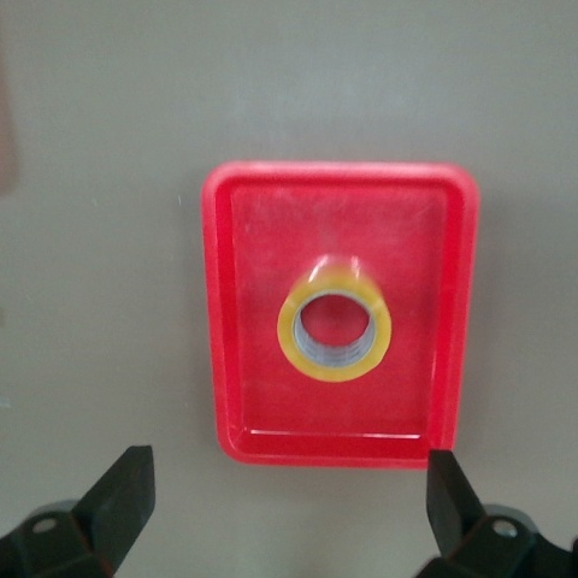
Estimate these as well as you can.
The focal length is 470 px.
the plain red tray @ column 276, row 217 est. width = 0.26 meters
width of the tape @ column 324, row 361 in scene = 0.11 meters
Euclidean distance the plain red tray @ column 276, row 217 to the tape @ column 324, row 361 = 0.16 meters
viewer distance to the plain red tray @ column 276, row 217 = 0.48 meters
